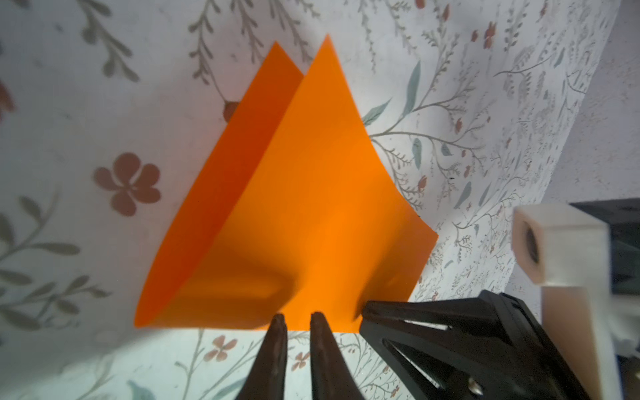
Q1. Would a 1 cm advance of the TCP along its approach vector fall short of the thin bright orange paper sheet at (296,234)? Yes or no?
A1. yes

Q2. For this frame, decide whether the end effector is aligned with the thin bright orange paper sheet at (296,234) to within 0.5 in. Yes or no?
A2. no

